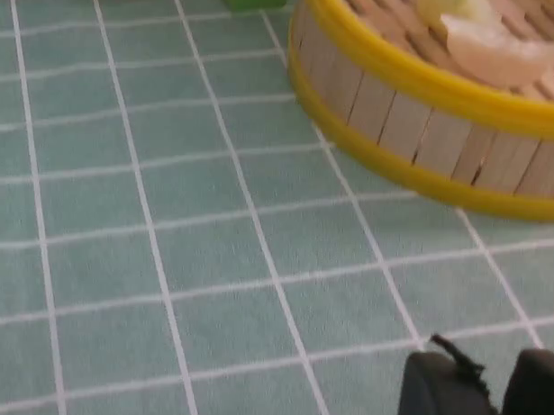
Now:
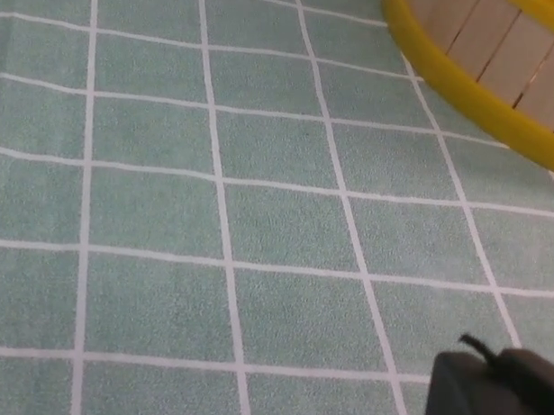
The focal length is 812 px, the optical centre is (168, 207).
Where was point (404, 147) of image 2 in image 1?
[324, 219]
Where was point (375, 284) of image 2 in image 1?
[313, 364]
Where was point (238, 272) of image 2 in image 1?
[195, 383]
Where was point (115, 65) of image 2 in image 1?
[60, 208]
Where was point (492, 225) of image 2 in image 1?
[409, 278]
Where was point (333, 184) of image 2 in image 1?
[267, 274]
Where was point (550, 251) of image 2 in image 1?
[464, 290]
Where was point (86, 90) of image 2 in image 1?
[39, 240]
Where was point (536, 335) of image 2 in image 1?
hidden
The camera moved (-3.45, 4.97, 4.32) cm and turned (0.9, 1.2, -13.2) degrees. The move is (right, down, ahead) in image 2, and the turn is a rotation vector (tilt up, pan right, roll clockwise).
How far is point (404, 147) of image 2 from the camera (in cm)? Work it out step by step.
Match in image 1: (324, 219)
Lens distortion: small
With the camera's turn undone = (324, 219) rotated by (-0.9, -1.2, 13.2) degrees = (298, 265)
Parallax in y = 265 - 147 = 118 px
Pixels from centre = 265 - 207 = 58 px
Depth = (focal length × move down - pixels from centre × move ahead) / parallax = (812 × 4.97 - 58 × 4.32) / 118 = (4035.64 - 250.56) / 118 = 3785.08 / 118 = 32.1 cm
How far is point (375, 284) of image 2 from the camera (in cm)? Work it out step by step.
Match in image 1: (313, 364)
Lens distortion: small
With the camera's turn undone = (313, 364) rotated by (-0.9, -1.2, 13.2) degrees = (255, 404)
Parallax in x = 255 - 375 = -120 px
Pixels from centre = 255 - 168 = 87 px
Depth = (focal length × move right - pixels from centre × move ahead) / parallax = (812 × (-3.45) - 87 × 4.32) / (-120) = (-2801.4 - 375.84) / (-120) = -3177.24 / (-120) = 26.5 cm
